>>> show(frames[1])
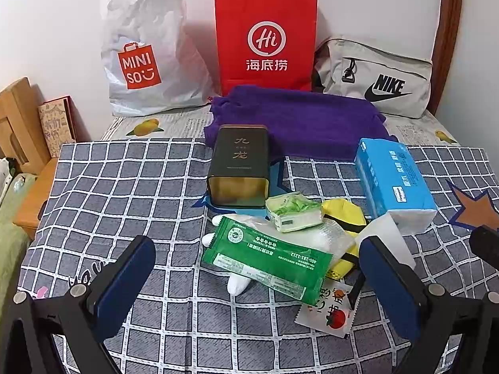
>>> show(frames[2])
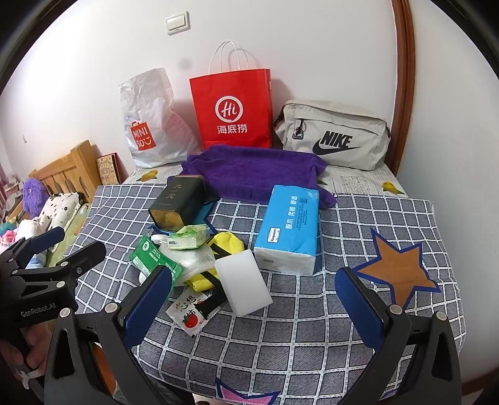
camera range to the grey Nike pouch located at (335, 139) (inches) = 19.0
